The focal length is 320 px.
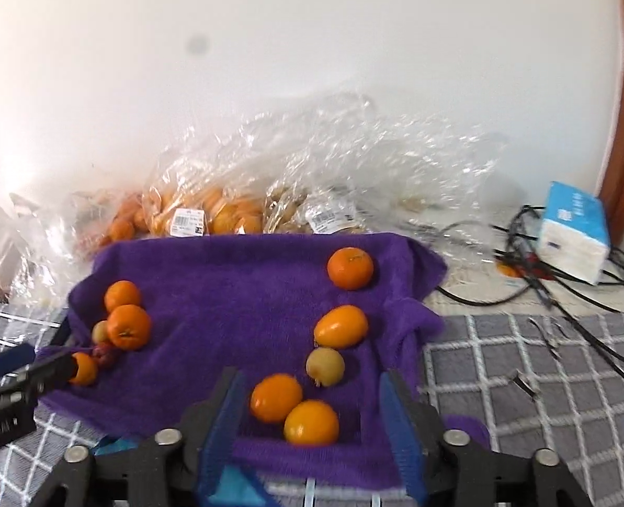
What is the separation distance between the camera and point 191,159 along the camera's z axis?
388 mm

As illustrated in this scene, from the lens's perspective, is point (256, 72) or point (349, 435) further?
point (256, 72)

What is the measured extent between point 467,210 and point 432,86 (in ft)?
0.545

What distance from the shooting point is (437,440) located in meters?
0.068

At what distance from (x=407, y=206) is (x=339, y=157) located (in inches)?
3.78

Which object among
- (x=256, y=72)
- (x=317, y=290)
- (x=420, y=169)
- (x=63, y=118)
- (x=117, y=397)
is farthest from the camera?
(x=63, y=118)

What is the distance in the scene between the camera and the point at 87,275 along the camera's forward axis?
12.90 inches

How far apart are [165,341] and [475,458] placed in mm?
268

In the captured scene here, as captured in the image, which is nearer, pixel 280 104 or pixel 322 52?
pixel 322 52

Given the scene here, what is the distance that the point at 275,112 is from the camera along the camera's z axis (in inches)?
15.27

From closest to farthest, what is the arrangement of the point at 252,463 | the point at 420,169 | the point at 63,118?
the point at 252,463 < the point at 420,169 < the point at 63,118

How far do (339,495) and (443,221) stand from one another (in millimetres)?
302

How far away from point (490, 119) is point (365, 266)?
0.288 meters

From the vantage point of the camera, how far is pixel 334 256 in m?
0.292

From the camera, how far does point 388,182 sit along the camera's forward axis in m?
0.354

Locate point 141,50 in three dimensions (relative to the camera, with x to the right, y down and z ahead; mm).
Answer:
(-238, -298, 346)

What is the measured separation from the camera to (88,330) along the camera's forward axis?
26.2cm

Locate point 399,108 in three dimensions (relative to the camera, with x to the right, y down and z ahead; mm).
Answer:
(112, -191, 377)

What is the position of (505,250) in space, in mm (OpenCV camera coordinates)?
(225, -9, 328)

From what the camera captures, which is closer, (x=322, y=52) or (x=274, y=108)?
(x=322, y=52)

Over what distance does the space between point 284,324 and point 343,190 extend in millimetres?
165

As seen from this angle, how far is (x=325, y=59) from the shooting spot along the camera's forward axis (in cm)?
35.1

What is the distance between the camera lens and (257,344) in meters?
0.255
